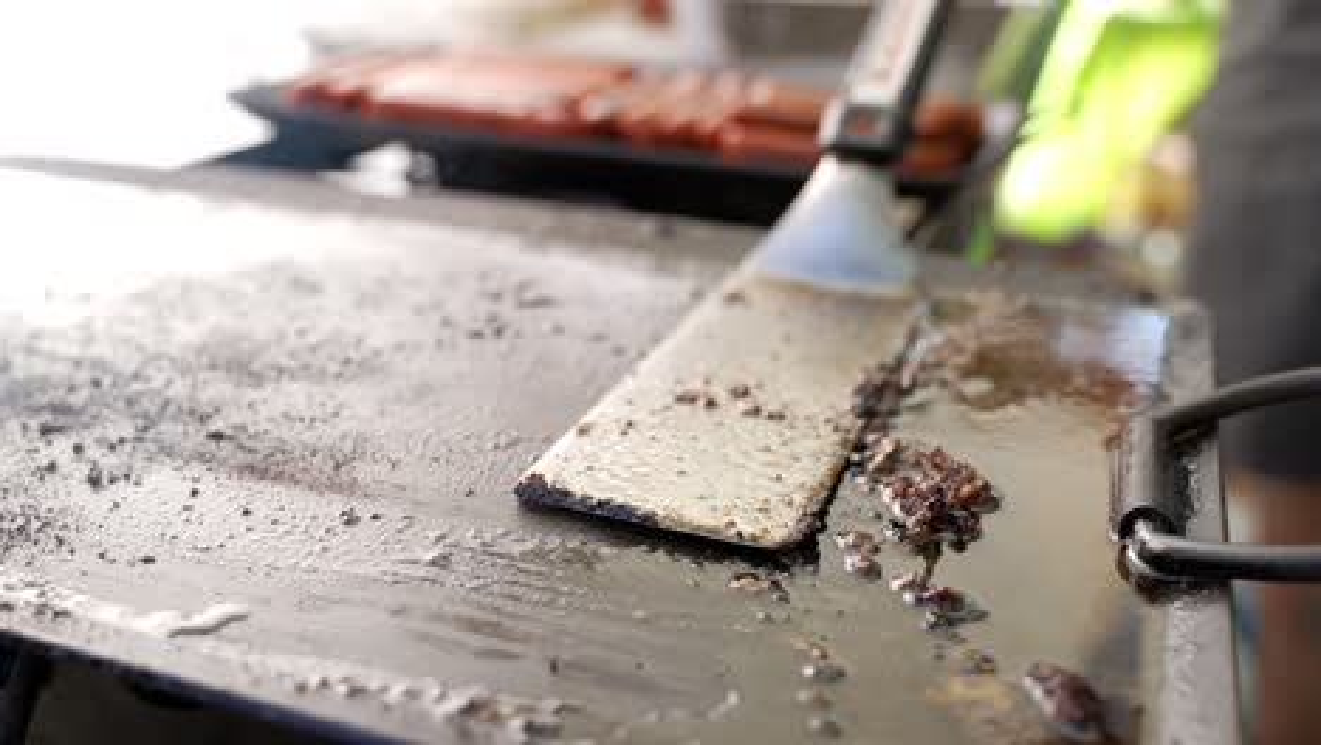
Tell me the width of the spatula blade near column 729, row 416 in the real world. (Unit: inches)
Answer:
2.4
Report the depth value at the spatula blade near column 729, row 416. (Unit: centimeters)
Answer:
47.0
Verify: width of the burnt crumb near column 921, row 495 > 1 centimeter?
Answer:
Yep
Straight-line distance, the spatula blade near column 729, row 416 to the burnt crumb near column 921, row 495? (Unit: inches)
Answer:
2.2
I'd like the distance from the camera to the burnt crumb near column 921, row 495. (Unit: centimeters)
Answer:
43.8
